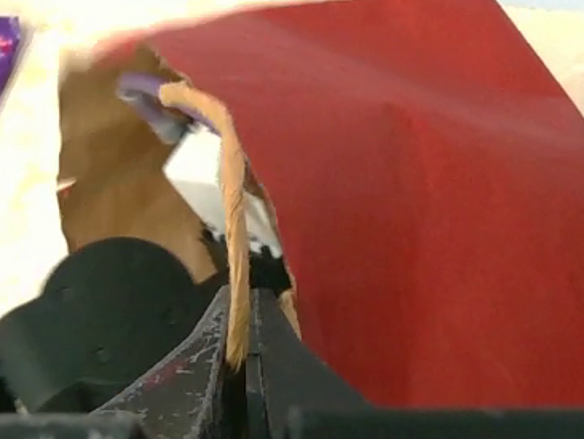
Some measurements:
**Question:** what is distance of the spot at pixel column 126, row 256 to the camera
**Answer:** 22.0 centimetres

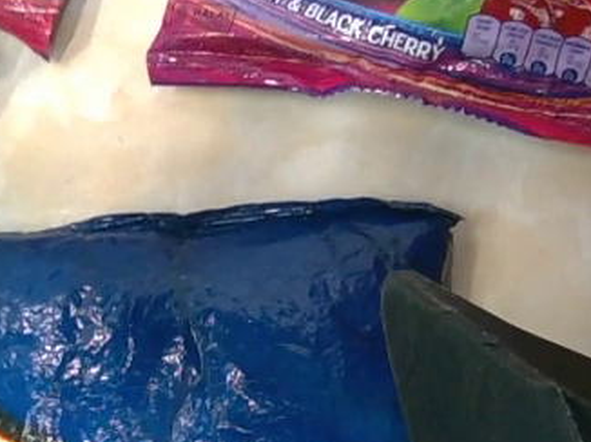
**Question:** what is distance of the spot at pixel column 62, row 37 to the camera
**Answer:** 23.7 centimetres

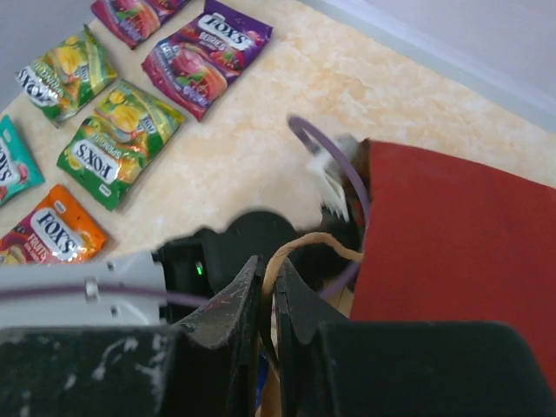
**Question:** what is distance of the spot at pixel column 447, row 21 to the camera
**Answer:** 42.7 centimetres

